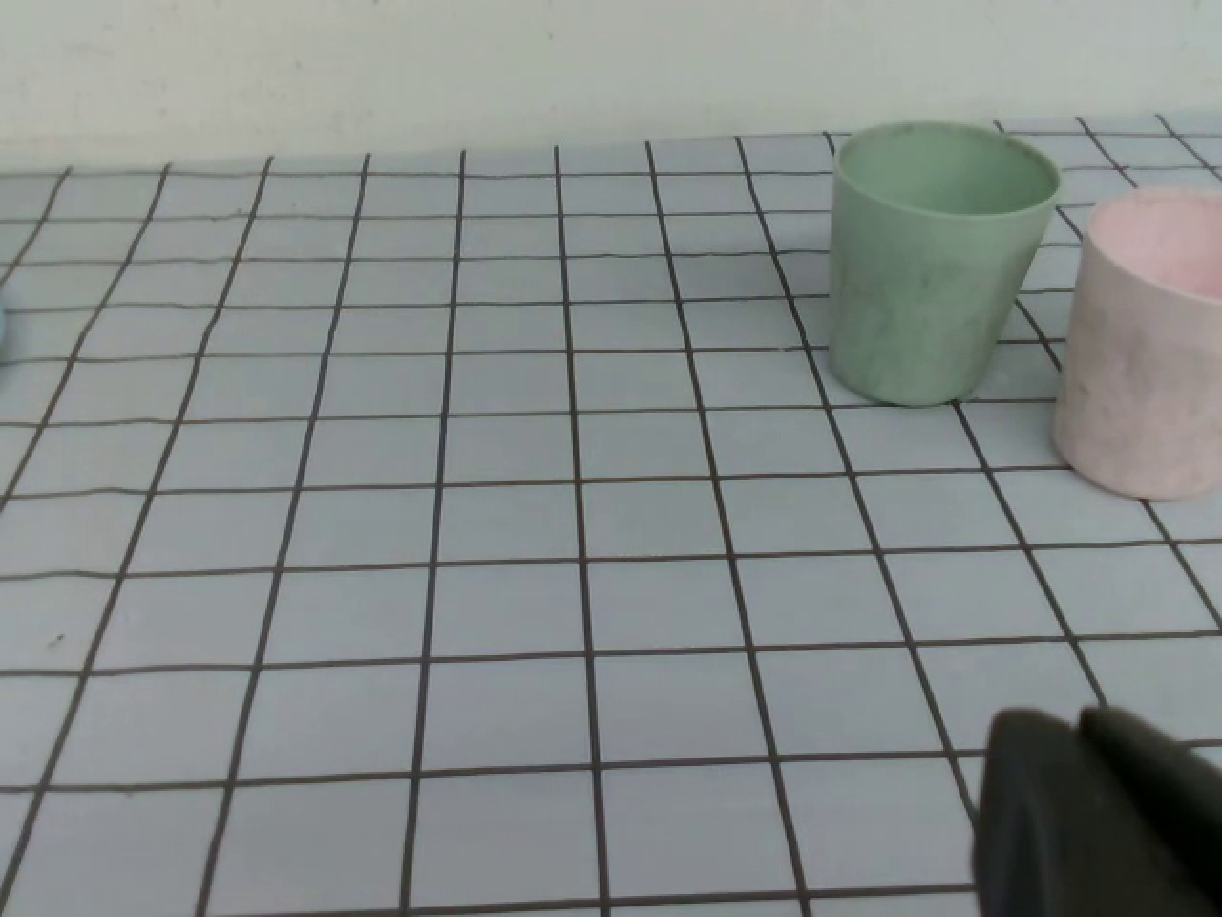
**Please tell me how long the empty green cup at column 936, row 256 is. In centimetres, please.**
9.7

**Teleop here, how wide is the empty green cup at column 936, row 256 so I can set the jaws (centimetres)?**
6.3

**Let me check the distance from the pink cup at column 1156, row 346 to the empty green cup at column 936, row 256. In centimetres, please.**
6.8

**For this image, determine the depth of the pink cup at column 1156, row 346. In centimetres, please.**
33.8

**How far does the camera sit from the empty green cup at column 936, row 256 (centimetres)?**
35.8

